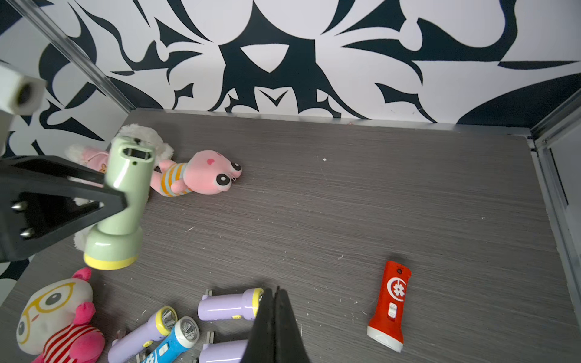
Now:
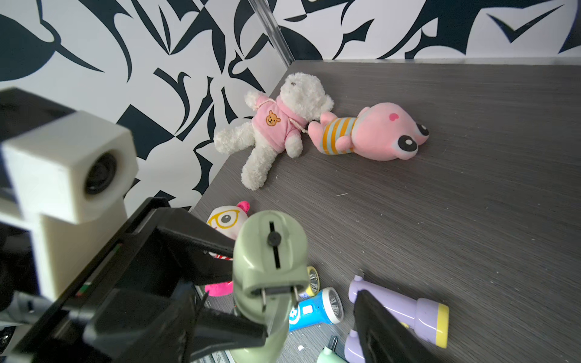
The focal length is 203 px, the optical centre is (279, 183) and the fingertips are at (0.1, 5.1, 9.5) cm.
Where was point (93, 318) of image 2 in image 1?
out of view
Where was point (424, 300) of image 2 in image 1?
[247, 290]
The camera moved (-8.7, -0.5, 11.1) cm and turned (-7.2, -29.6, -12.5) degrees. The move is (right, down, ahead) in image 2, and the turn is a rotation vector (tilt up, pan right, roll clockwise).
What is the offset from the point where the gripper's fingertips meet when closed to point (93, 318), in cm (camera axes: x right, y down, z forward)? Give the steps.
Match in image 1: out of view, so can't triangulate
Depth ≈ 9.4 cm
Right of the camera ≈ -8.6 cm
Down from the camera ≈ 5.8 cm
Offset = (right, down, depth) − fingertips = (-8.6, 5.8, 9.4) − (0.1, 5.1, 9.5) = (-8.7, 0.7, -0.1) cm
Is that point where the fingertips would close? no
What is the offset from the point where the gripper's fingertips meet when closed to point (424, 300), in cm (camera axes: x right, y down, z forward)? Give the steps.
Match in image 1: (247, 290)
Lens distortion: small
Corrected for the turn = (247, 290) rotated by (7.2, 29.6, 12.5) degrees = (334, 264)
Shift in x = 334 − 424 = -90 px
Pixels from centre = 334 − 279 = 55 px
Depth = (focal length × move right − pixels from centre × move ahead) ÷ shift = (203 × (-8.7) − 55 × 11.1) ÷ (-90) = (-1766.1 − 610.5) ÷ (-90) = -2376.6 ÷ (-90) = 26.4 cm
Right of the camera ≈ 18.9 cm
Down from the camera ≈ 14.3 cm
Offset = (right, down, depth) − fingertips = (18.9, 14.3, 26.4) − (0.1, 5.1, 9.5) = (18.8, 9.2, 16.9) cm
Is that point where the fingertips would close? no
